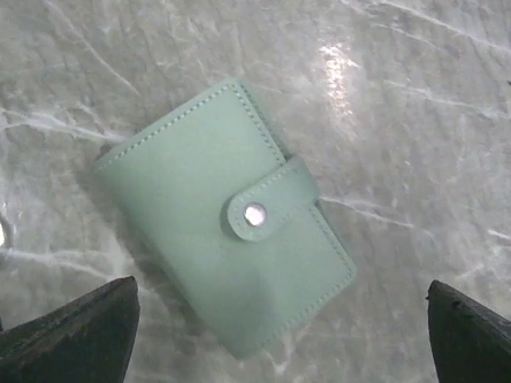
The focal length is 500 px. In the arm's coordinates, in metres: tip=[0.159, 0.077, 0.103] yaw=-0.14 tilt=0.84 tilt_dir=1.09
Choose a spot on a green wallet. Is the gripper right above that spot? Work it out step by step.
Green wallet: at (213, 191)
Where the gripper would land: (238, 259)
Gap right in the image ≈ -0.010 m
Gap up in the image ≈ 0.027 m
Image right, in the arm's axes = (cos(yaw), sin(yaw)) = (cos(-0.14), sin(-0.14)) = (0.990, -0.140)
Image up, in the arm's axes = (-sin(yaw), cos(yaw)) = (0.140, 0.990)
Move = gap right * image right + gap up * image up = -0.010 * (0.990, -0.140) + 0.027 * (0.140, 0.990) = (-0.006, 0.028) m
New position = tip + move = (0.159, 0.077) + (-0.006, 0.028) = (0.153, 0.105) m
Length of the move = sqrt((-0.006)^2 + 0.028^2) = 0.029 m
Lined up (within 0.02 m)? 0.029 >= 0.02, so no
